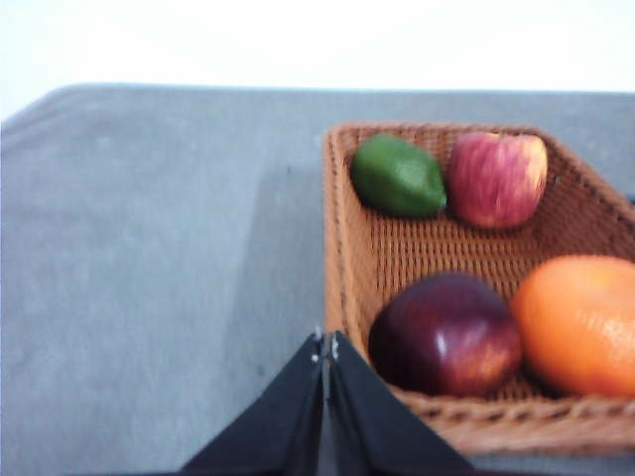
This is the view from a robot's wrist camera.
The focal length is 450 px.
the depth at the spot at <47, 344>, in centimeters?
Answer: 26.4 cm
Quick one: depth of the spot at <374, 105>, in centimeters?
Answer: 63.8 cm
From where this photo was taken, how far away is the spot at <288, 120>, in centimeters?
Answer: 58.2 cm
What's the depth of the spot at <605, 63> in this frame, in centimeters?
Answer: 69.3 cm
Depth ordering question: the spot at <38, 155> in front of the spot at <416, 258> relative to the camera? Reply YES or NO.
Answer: NO
